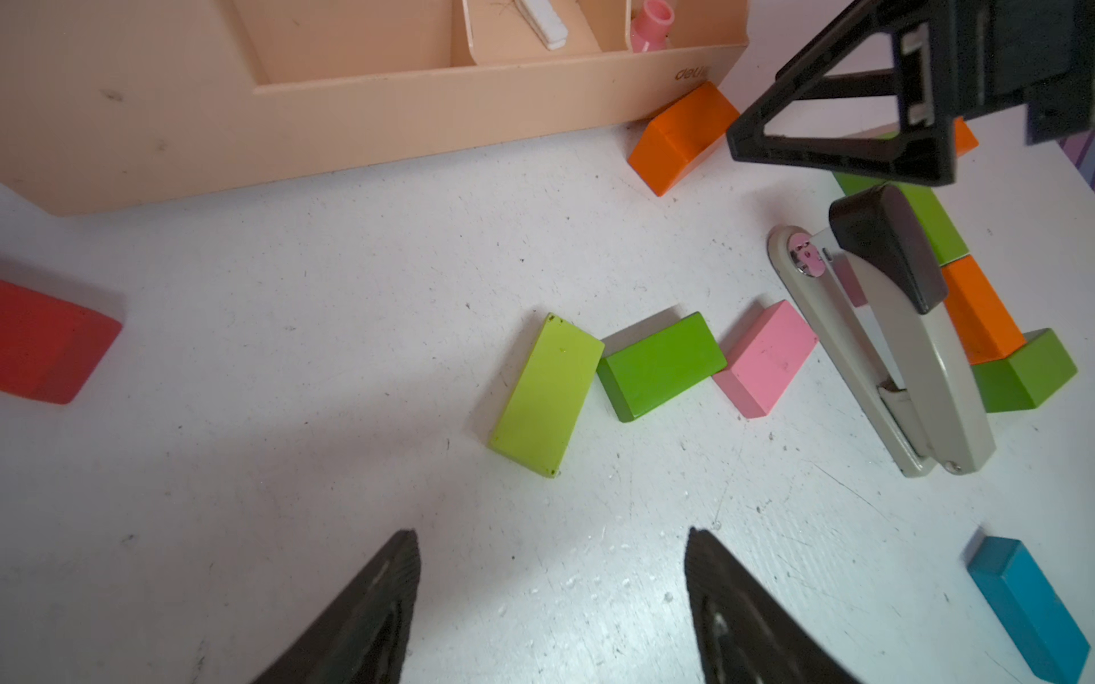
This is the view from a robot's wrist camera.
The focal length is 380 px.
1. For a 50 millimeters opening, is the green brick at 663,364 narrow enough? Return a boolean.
True
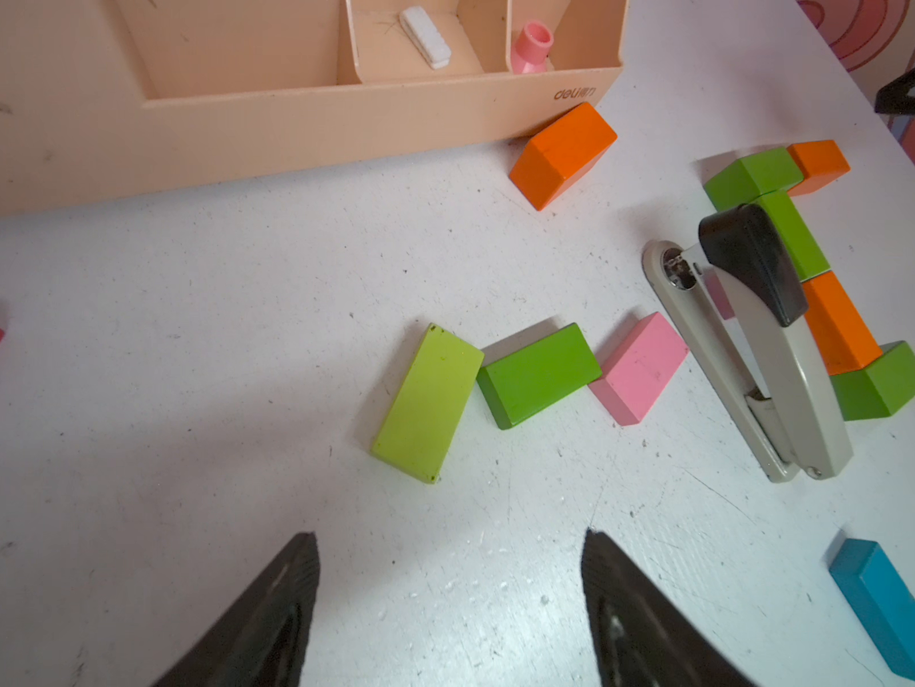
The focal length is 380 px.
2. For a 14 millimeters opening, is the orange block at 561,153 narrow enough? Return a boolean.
False
